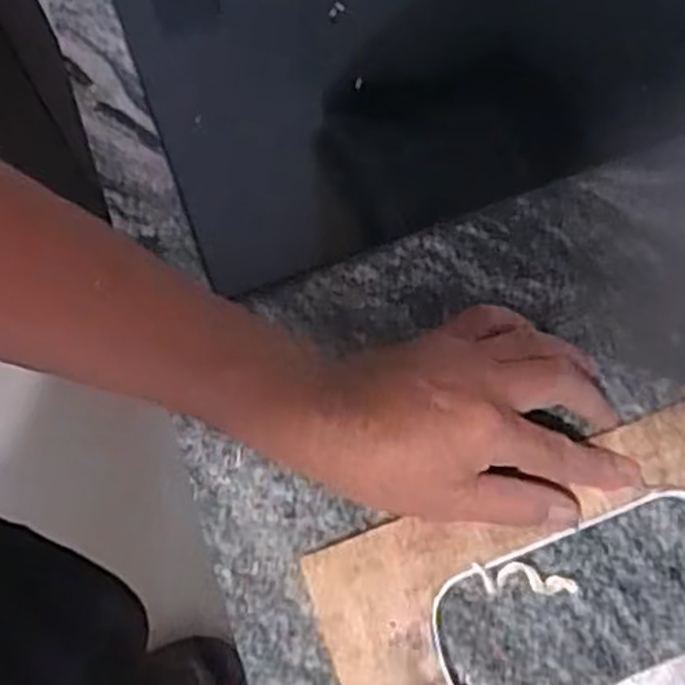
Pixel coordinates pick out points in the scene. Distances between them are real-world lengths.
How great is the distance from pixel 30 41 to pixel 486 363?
0.649m

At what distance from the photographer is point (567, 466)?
1.374ft

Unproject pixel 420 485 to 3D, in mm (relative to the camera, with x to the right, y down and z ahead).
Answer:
(35, 62, 405)

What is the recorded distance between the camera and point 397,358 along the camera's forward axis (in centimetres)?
42.7

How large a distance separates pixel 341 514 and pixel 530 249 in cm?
18.1

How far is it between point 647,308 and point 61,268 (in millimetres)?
310

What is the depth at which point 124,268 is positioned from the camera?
0.354m

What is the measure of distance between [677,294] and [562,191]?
0.282ft

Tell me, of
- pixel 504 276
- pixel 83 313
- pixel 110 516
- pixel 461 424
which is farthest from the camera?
pixel 110 516

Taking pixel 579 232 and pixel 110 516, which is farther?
pixel 110 516

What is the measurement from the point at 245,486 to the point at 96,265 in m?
0.154

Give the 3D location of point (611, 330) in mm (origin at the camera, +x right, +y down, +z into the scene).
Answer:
(145, -9, 473)

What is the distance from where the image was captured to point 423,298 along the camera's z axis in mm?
482

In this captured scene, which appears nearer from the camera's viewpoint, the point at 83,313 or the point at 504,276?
the point at 83,313

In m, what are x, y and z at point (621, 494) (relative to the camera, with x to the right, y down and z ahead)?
(0.133, 0.070, 0.431)

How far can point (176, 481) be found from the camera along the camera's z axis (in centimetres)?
145.4

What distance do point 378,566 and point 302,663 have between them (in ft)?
0.182

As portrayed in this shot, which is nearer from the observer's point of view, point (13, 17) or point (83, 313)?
point (83, 313)

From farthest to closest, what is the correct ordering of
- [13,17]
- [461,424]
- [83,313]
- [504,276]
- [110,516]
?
[110,516]
[13,17]
[504,276]
[461,424]
[83,313]

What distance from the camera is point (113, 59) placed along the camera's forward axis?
0.539m

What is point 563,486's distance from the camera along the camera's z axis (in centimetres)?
42.5

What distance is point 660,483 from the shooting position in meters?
0.433

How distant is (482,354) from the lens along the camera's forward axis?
0.426 meters
